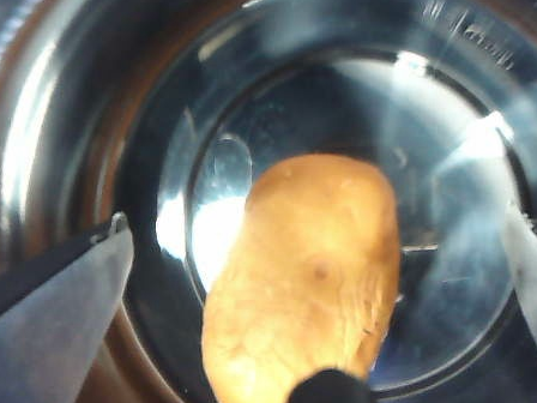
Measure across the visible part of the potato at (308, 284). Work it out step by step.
Actual size ~ 5.4 cm
Edges: (212, 284), (398, 284)
Apparent size = 398 - 212 = 186 px
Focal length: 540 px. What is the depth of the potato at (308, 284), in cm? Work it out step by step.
Depth = focal length * actual size / apparent size = 540 * 5.4 / 186 = 15.7 cm
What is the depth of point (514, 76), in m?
0.209
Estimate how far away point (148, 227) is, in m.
0.210
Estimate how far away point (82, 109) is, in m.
0.176
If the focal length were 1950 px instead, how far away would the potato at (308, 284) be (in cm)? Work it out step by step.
Depth = focal length * actual size / apparent size = 1950 * 5.4 / 186 = 56.6 cm
